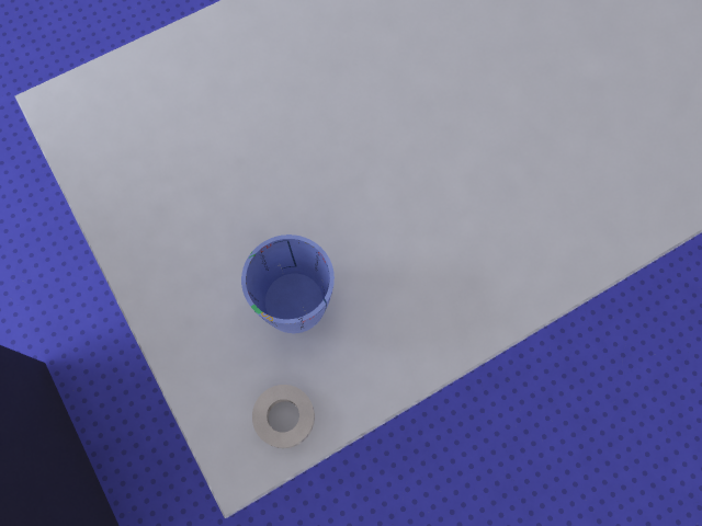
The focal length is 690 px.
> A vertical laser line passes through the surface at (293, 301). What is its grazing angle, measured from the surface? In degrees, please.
90
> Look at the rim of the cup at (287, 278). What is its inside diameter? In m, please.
0.079
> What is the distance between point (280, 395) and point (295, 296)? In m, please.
0.106
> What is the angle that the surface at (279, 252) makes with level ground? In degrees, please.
84
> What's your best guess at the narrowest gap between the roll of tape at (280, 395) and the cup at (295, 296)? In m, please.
0.053
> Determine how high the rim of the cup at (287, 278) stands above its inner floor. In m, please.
0.085
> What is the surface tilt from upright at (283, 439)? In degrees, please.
90
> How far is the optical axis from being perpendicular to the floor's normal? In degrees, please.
72
